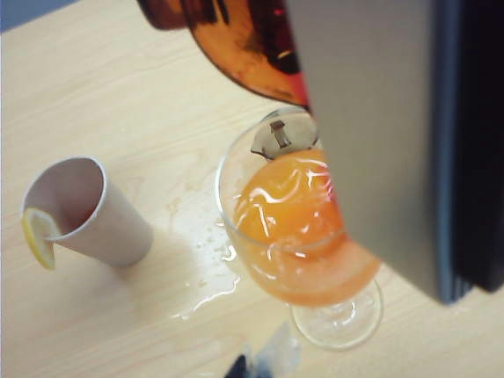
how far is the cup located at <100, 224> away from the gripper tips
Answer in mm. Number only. 260
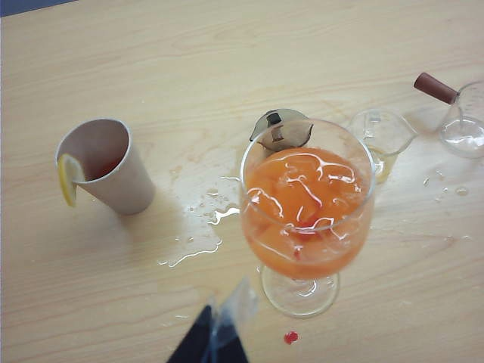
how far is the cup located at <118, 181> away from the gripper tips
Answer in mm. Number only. 262
